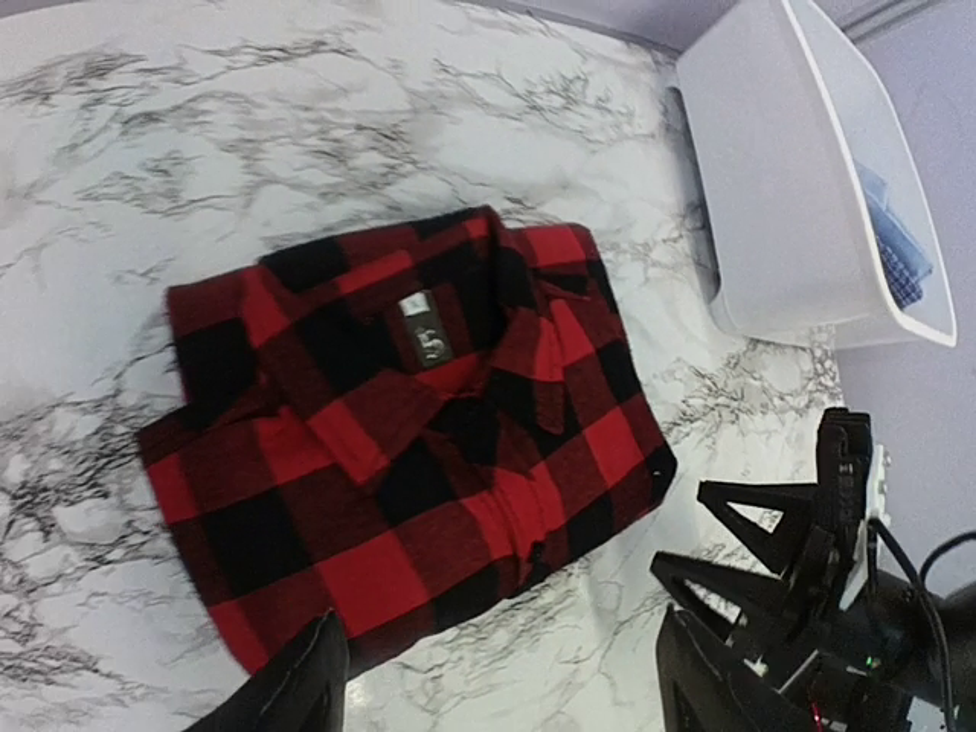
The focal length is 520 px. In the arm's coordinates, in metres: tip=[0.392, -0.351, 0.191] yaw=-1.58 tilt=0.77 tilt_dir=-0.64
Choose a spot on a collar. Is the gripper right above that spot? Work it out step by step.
Collar: pixel (368, 423)
Where the gripper would land: (350, 546)
Offset right in the picture ≈ 0.009 m
Offset up in the picture ≈ 0.055 m
Picture right, in the arm's axes = (cos(yaw), sin(yaw)) = (cos(-1.58), sin(-1.58)) = (-0.009, -1.000)
Picture up, in the arm's axes = (-sin(yaw), cos(yaw)) = (1.000, -0.009)
Move = offset right · picture right + offset up · picture up = 0.009 · (-0.009, -1.000) + 0.055 · (1.000, -0.009) = (0.055, -0.009) m
Target = tip + move = (0.392, -0.351) + (0.055, -0.009) = (0.447, -0.360) m
Distance to move = √(0.055² + (-0.009)²) = 0.056 m
Lined up (within 0.02 m)? 0.056 ≥ 0.02, so no
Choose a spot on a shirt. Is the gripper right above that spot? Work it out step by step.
Shirt: pixel (368, 481)
Where the gripper would land: (350, 546)
Offset right in the picture ≈ 0.010 m
Offset up in the picture ≈ 0.029 m
Picture right, in the arm's axes = (cos(yaw), sin(yaw)) = (cos(-1.58), sin(-1.58)) = (-0.009, -1.000)
Picture up, in the arm's axes = (-sin(yaw), cos(yaw)) = (1.000, -0.009)
Move = offset right · picture right + offset up · picture up = 0.010 · (-0.009, -1.000) + 0.029 · (1.000, -0.009) = (0.029, -0.010) m
Target = tip + move = (0.392, -0.351) + (0.029, -0.010) = (0.421, -0.361) m
Distance to move = √(0.029² + (-0.010)²) = 0.031 m
Lined up (within 0.02 m)? 0.031 ≥ 0.02, so no
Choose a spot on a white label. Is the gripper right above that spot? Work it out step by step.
White label: pixel (412, 305)
Where the gripper would land: (350, 546)
Offset right in the picture ≈ 0.032 m
Offset up in the picture ≈ 0.113 m
Picture right, in the arm's axes = (cos(yaw), sin(yaw)) = (cos(-1.58), sin(-1.58)) = (-0.009, -1.000)
Picture up, in the arm's axes = (-sin(yaw), cos(yaw)) = (1.000, -0.009)
Move = offset right · picture right + offset up · picture up = 0.032 · (-0.009, -1.000) + 0.113 · (1.000, -0.009) = (0.113, -0.033) m
Target = tip + move = (0.392, -0.351) + (0.113, -0.033) = (0.505, -0.384) m
Distance to move = √(0.113² + (-0.033)²) = 0.118 m
Lined up (within 0.02 m)? 0.118 ≥ 0.02, so no
